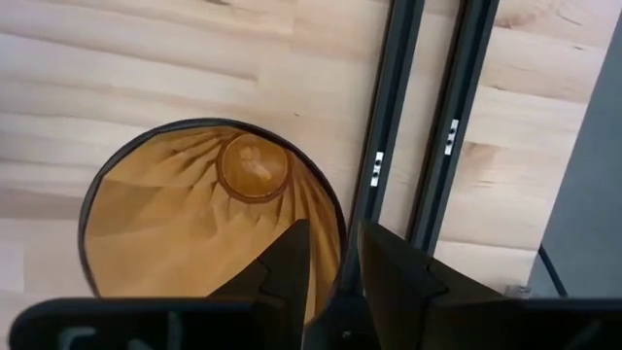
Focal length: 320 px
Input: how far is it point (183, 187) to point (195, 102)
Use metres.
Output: 0.07 metres.
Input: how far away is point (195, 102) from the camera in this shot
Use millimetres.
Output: 251 millimetres.
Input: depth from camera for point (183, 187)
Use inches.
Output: 10 inches.
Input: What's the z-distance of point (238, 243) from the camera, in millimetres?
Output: 279 millimetres.
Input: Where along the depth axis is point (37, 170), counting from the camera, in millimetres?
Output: 252 millimetres.
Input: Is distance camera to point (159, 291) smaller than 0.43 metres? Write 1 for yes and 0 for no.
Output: 1
